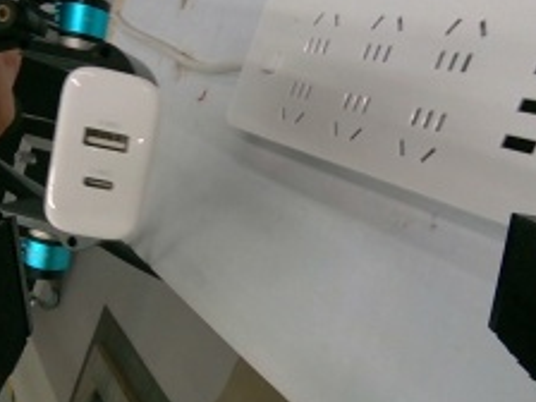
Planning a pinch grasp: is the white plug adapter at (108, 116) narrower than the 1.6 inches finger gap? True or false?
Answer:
True
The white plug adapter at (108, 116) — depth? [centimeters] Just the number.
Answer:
14.5
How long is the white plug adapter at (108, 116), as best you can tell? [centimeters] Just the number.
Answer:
4.7
